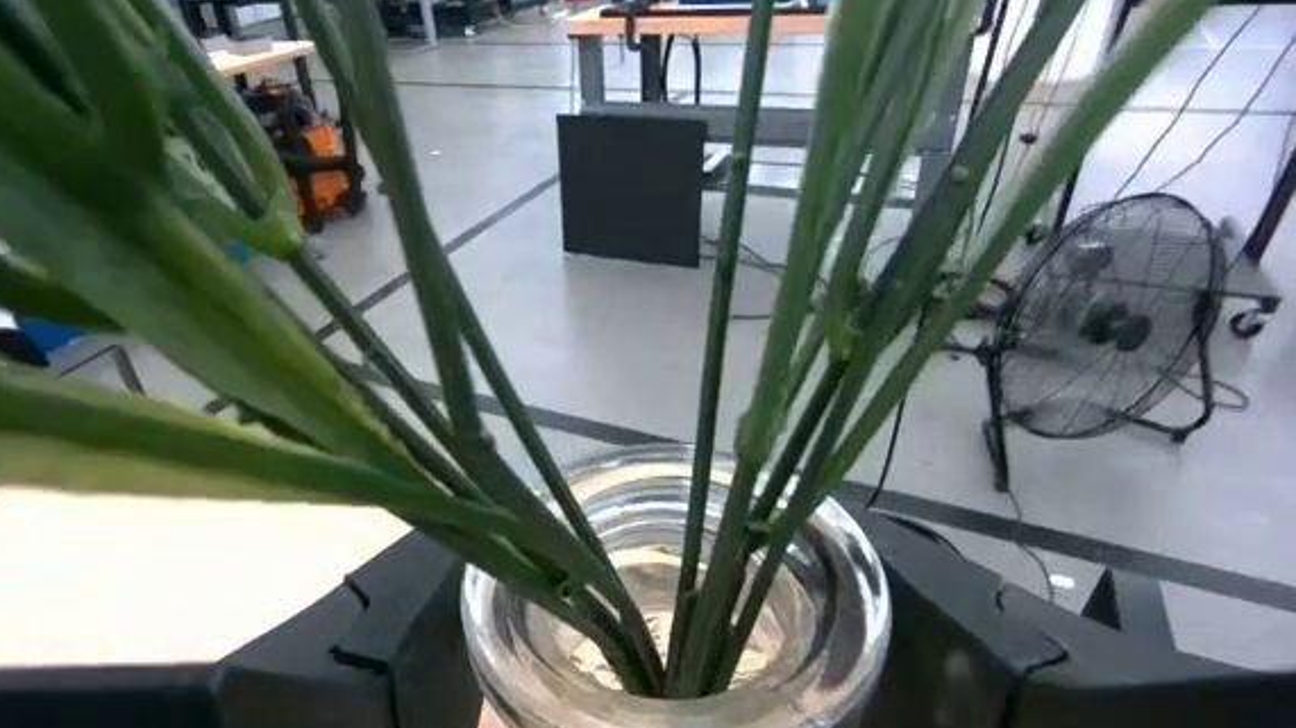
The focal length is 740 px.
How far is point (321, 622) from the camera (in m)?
0.066
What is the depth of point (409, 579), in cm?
7.5
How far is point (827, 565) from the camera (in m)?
0.088
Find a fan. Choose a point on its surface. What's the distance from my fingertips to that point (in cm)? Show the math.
Where the fingertips would meet: at (645, 519), depth ≈ 10.9 cm
Fan: at (1092, 352), depth ≈ 166.0 cm
Forward = object depth - fingertip depth = 166.0 - 10.9 = 155.1 cm
Right of the fingertips ≈ 116.7 cm
Down from the fingertips ≈ -11.3 cm
Distance = √(forward² + right² + down²) = √(155.1² + 116.7² + (-11.3)²) = 194.4 cm
